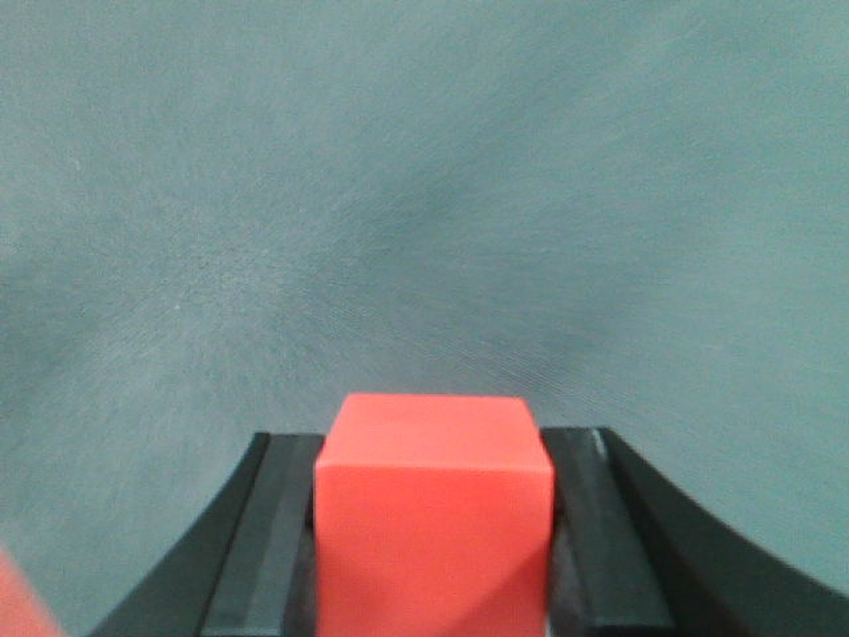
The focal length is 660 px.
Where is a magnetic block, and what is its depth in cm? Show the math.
Position in the image: (434, 485)
Opposite edges: (316, 515), (551, 515)
Size in the image = 551 - 316 = 235 px
True size ≈ 3.3 cm
Distance from the camera = focal length × true size / size in the image = 660 × 3.3 / 235 = 9.3 cm
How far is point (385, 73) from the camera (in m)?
0.323
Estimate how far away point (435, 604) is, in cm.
9.7
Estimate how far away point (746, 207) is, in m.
0.297
